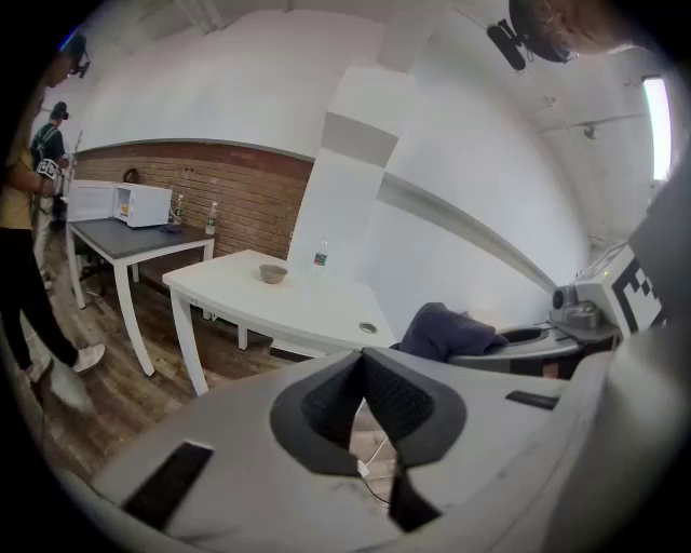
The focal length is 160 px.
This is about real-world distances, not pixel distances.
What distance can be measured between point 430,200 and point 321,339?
1.157m

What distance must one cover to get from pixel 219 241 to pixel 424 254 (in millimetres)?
1558

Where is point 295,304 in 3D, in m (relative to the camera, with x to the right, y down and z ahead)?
(-0.195, 0.102, 0.523)

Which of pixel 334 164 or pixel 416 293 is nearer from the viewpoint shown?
pixel 334 164

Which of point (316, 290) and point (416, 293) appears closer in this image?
point (316, 290)

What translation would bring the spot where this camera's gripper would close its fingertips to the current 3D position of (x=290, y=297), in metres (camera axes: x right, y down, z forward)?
(-0.230, 0.032, 0.444)

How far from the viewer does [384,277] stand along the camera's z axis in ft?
3.947

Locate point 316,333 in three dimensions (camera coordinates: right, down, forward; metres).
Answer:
(-0.099, 0.161, 0.419)

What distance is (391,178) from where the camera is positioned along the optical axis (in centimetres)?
93.9

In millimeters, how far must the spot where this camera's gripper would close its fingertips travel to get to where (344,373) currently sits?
24

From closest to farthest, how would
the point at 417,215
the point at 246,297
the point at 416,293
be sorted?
the point at 246,297 → the point at 417,215 → the point at 416,293

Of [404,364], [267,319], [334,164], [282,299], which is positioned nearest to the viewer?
[404,364]

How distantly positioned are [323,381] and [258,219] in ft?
3.959

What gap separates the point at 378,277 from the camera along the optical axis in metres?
1.198

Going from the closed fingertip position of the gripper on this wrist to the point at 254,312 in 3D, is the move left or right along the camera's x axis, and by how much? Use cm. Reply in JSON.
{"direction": "left", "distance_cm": 27.9}

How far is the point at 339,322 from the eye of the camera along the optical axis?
0.510 meters

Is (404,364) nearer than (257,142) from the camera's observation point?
Yes

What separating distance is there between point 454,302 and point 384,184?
117.2 cm

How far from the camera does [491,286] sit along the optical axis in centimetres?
136.6

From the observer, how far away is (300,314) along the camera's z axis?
1.563 feet

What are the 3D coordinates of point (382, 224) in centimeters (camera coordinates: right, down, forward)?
(20.4, -34.6, 110.1)

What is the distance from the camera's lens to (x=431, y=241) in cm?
117.2

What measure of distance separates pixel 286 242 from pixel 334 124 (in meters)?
0.777

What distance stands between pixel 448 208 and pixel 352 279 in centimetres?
89.7

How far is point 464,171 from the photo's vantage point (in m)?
0.907

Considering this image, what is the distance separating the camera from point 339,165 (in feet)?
2.681

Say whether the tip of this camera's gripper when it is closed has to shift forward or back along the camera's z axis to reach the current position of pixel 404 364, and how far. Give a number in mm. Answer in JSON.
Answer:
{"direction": "back", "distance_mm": 26}
